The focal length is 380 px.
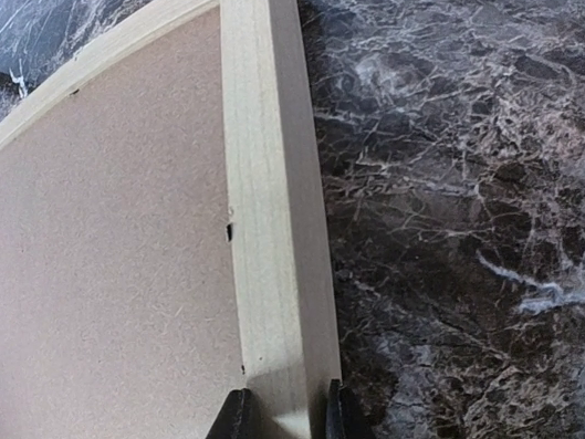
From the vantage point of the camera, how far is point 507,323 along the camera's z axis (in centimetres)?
8.9

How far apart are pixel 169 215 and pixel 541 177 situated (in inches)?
4.63

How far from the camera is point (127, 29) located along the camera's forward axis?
14.4 cm

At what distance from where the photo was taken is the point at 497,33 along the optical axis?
0.09 metres

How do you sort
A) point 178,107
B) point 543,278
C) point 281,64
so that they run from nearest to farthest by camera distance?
point 543,278, point 281,64, point 178,107

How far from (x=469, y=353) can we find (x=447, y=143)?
0.06 metres

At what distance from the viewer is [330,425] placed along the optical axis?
0.08 metres

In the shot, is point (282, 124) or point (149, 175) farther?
point (149, 175)

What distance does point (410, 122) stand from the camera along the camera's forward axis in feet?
0.35

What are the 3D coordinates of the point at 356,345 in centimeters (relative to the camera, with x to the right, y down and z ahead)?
(1.9, 3.8, 10.8)

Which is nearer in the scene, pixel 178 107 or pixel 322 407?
pixel 322 407

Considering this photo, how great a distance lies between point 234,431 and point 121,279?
3.42 inches

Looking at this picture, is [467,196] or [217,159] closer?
[467,196]

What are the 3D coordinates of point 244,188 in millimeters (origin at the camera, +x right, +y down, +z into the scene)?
(-13, -8, 103)

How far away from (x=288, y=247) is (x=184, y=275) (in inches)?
1.80

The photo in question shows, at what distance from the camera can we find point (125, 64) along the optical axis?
0.15 m

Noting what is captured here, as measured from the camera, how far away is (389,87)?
10.9cm

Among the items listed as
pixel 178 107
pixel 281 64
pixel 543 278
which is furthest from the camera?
pixel 178 107

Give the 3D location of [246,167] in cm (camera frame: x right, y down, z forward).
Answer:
(-1.3, -1.4, 10.3)

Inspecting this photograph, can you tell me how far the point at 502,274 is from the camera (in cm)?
9.1

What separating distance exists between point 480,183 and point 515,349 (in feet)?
0.15

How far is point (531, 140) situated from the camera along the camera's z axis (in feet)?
0.29

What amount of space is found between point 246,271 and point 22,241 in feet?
0.54
